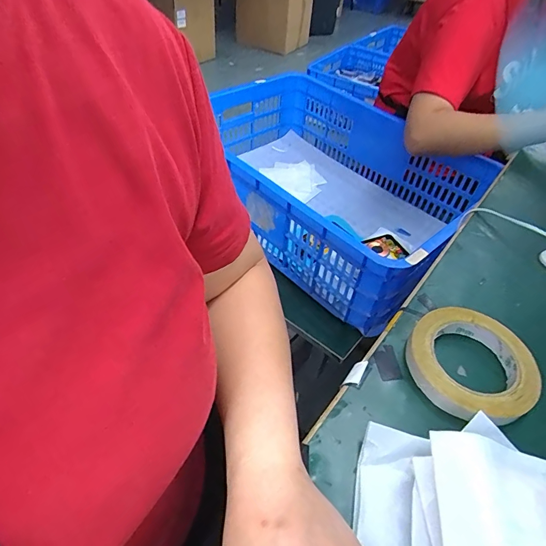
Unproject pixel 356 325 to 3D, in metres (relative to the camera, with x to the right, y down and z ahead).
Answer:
(0.142, 0.090, 0.663)

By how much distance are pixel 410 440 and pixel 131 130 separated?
0.293 m

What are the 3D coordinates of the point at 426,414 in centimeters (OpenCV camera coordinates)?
(13.5, 12.4, 34.3)

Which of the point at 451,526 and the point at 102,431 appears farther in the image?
the point at 451,526

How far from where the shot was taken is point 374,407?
1.133ft

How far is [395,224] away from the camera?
0.892 metres

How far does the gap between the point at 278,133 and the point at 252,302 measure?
854 mm

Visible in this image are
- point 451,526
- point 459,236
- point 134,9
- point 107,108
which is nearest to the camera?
point 107,108

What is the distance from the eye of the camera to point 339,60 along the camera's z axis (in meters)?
1.816

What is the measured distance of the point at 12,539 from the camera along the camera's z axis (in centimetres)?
16.1

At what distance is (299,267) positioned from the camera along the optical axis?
713mm

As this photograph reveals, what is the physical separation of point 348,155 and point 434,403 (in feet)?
2.553

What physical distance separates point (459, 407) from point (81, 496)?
11.64 inches

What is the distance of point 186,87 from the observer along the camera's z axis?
22.9cm

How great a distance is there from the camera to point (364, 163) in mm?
978

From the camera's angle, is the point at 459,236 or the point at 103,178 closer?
the point at 103,178

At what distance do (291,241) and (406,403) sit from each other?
389 millimetres

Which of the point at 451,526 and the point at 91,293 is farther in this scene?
the point at 451,526

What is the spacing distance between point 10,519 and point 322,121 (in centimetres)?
102.8

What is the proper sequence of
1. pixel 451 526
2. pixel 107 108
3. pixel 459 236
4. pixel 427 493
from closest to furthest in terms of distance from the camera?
pixel 107 108 → pixel 451 526 → pixel 427 493 → pixel 459 236

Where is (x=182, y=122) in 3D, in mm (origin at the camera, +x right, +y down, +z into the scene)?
(-52, -87, 225)

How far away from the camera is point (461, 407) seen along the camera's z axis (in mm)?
338

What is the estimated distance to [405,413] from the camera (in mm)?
342
